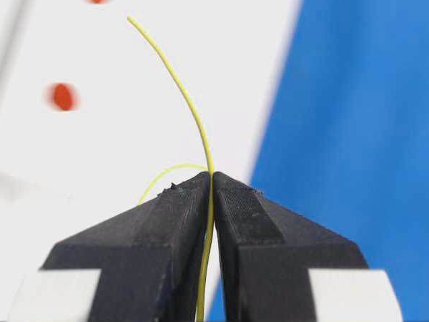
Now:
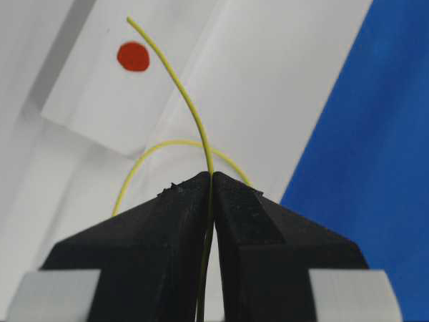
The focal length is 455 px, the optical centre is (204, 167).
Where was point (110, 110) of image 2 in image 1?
[43, 151]
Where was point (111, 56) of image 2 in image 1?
[38, 98]
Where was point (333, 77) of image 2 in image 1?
[268, 92]
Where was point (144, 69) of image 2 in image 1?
[73, 108]
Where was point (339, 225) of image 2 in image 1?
hidden
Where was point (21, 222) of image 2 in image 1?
out of view
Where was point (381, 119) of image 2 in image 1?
[324, 128]
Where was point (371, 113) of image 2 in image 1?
[313, 122]
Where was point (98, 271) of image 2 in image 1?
on the gripper
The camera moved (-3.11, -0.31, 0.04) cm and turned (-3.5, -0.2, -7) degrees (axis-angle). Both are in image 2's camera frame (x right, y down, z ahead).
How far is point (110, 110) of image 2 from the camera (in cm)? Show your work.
In image 1: (43, 151)
Lens distortion: small
Without the rotation = (43, 151) rotated by (3.5, 0.2, 7) degrees = (49, 104)
Parallax in x = 49 - 110 = -61 px
Pixels from centre = 49 - 204 = -155 px
Depth = (focal length * move right - pixels from centre * move ahead) / parallax = (455 * (-3.11) - (-155) * 0.04) / (-61) = (-1415.05 - (-6.2)) / (-61) = -1408.85 / (-61) = 23.1 cm
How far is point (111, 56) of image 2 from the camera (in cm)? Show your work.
In image 1: (38, 98)
Lens distortion: small
Without the rotation = (38, 98) rotated by (3.5, 0.2, 7) degrees = (49, 49)
Parallax in x = 49 - 111 = -62 px
Pixels from centre = 49 - 204 = -155 px
Depth = (focal length * move right - pixels from centre * move ahead) / parallax = (455 * (-3.11) - (-155) * 0.04) / (-62) = (-1415.05 - (-6.2)) / (-62) = -1408.85 / (-62) = 22.7 cm
